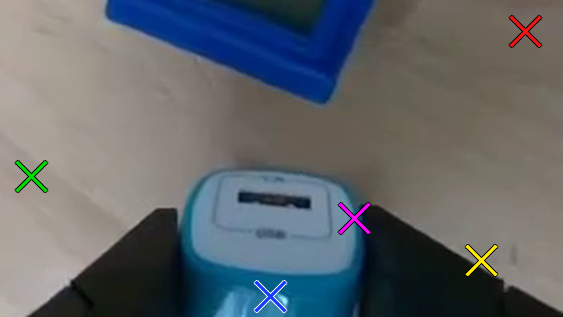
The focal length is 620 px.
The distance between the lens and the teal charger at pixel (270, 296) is 9 cm.
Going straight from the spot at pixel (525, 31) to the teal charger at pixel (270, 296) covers 5 cm.
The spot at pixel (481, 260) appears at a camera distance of 12 cm.
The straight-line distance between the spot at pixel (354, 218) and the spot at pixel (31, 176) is 7 cm.
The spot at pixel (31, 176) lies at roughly 13 cm from the camera.
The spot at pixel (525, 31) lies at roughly 9 cm from the camera.
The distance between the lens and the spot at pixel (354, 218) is 10 cm.
